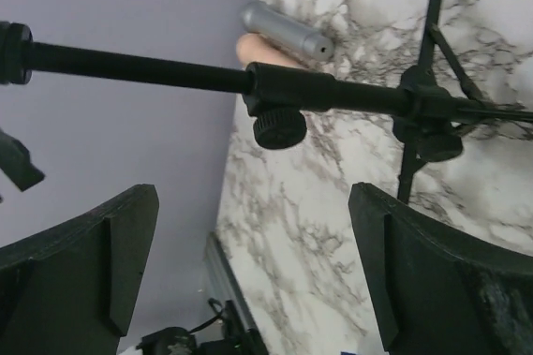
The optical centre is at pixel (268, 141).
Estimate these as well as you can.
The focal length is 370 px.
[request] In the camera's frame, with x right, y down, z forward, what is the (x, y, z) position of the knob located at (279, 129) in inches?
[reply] 0.2, -0.2, 5.9
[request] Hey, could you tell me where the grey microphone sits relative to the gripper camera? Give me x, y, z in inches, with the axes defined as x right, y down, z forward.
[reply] 1.5, -4.2, 15.5
